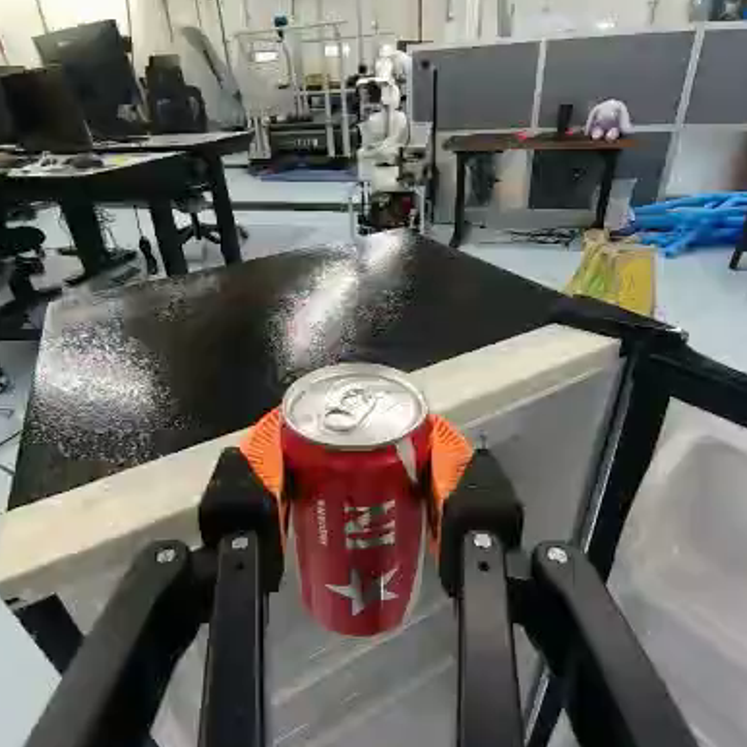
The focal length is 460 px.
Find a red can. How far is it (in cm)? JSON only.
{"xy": [355, 442], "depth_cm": 15.9}
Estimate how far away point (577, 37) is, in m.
2.829
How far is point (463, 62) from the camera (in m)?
3.054
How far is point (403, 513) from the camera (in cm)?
17.2
